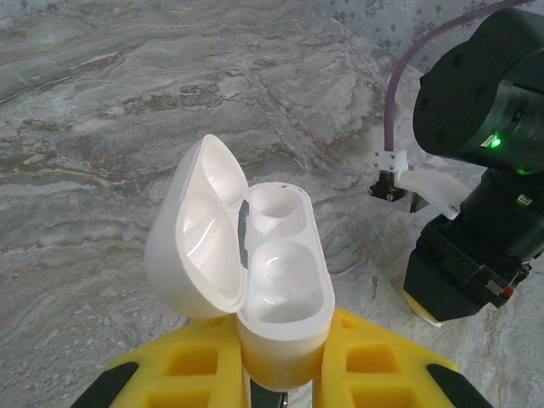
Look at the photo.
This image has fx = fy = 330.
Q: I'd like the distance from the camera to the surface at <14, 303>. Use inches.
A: about 8.6 inches
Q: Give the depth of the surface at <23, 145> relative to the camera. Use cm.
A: about 29.1 centimeters
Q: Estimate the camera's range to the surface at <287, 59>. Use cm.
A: about 50.4 centimeters
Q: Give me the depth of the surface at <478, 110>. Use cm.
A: about 15.0 centimeters
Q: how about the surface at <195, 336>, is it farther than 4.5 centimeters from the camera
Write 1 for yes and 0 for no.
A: 1
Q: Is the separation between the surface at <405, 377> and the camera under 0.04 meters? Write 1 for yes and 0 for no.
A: 0
